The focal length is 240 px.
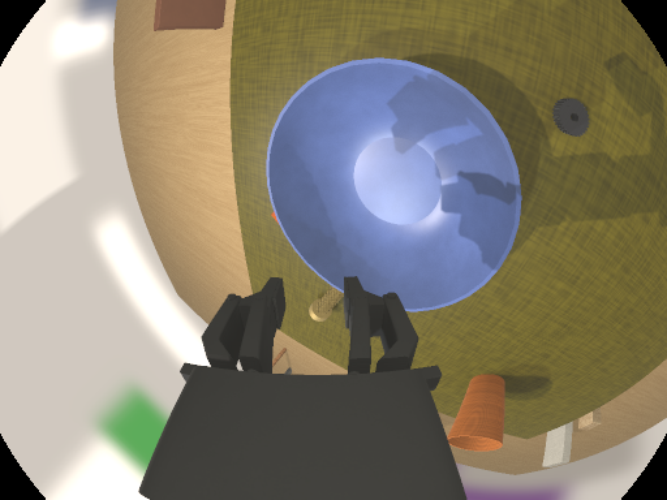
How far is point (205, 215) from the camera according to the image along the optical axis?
6.535 ft

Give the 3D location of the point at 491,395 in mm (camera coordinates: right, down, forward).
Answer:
(208, 191, 221)

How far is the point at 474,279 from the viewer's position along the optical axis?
146 millimetres

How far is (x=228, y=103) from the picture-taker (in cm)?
116.0

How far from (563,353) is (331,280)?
0.305m

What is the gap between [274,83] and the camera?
0.636 ft

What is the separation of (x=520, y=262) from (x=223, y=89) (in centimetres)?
162.0

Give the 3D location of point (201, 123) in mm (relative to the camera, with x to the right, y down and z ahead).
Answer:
(-964, -926, 1368)

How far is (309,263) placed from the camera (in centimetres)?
21.9

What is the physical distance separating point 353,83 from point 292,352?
9.554 feet

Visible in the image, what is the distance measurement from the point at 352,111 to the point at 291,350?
287.5 cm

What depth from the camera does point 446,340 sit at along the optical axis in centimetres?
26.2

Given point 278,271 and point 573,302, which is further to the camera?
point 278,271

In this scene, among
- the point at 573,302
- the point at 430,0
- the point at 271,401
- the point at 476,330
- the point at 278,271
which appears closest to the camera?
the point at 271,401

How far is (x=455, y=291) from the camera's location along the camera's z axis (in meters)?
0.160

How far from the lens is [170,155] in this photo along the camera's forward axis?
1826mm

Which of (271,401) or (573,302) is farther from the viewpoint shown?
(573,302)
